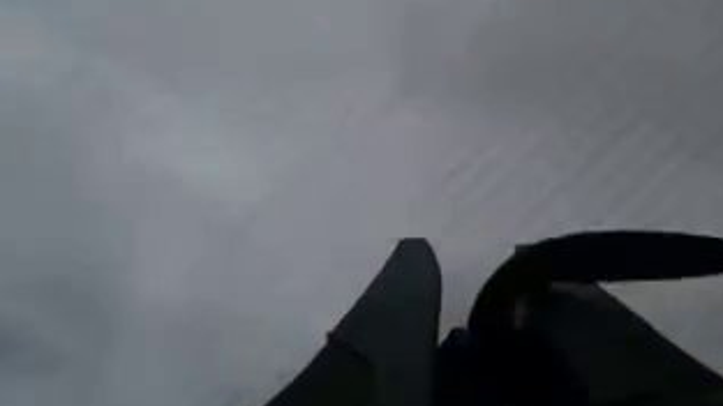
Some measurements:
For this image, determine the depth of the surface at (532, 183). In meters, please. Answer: Approx. 0.153 meters.
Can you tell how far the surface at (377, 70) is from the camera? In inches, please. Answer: Approx. 6.7 inches.
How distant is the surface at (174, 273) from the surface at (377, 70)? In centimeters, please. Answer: Approx. 6.9 centimeters.
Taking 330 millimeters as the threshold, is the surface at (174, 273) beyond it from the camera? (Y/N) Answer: N.
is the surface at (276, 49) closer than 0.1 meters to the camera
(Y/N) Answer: N.
